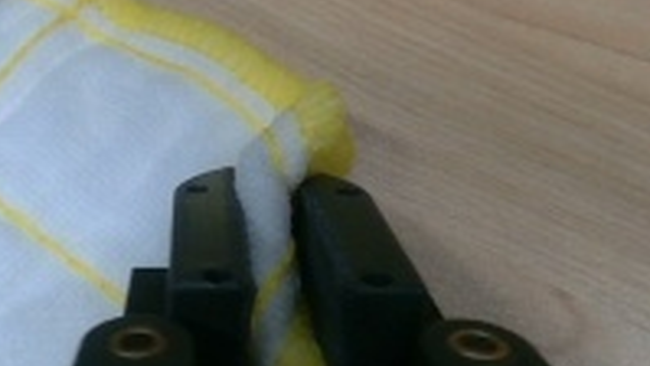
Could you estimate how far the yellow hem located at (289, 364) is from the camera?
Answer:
8.1 cm
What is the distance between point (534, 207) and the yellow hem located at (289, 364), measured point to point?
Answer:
5.7 cm
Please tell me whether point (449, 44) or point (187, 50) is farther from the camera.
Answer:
point (449, 44)
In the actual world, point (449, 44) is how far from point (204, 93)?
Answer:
5.0 cm
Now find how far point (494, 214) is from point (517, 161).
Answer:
1.0 cm
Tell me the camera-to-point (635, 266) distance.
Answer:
11.8 cm
